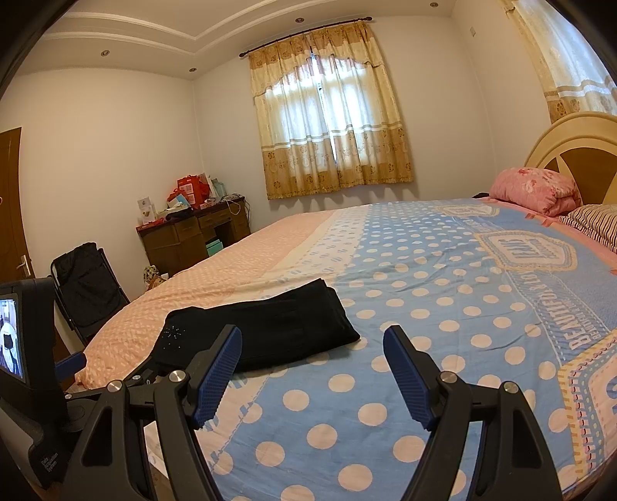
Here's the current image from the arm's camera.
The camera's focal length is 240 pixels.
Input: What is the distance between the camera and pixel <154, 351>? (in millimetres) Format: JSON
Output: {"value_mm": 283}
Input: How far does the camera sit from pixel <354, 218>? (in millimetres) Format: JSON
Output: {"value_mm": 1112}
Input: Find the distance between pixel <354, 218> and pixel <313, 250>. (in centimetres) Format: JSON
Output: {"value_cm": 44.2}
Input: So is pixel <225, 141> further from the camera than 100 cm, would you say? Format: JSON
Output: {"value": true}
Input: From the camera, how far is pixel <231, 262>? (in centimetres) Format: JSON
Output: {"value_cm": 77.0}
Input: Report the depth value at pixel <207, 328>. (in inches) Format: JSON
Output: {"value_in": 14.1}
